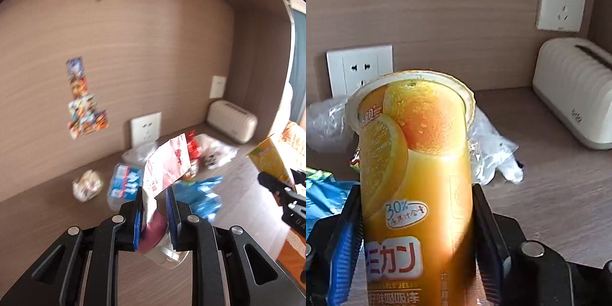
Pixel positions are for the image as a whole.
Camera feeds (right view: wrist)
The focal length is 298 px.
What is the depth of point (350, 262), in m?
0.087
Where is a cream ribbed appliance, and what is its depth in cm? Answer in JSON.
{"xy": [591, 90], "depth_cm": 31.0}
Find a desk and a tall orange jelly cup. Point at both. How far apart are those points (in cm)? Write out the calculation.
Desk: pixel (585, 215), depth ≈ 25.3 cm
Tall orange jelly cup: pixel (417, 171), depth ≈ 9.4 cm
Gap in the image plane ≈ 18.7 cm
Depth gap = 25.3 − 9.4 = 15.9 cm
Total distance = √(gap in the image plane² + depth gap²) = √(18.7² + 15.9²) = 24.5 cm
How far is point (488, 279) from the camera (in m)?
0.078
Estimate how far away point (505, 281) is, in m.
0.069
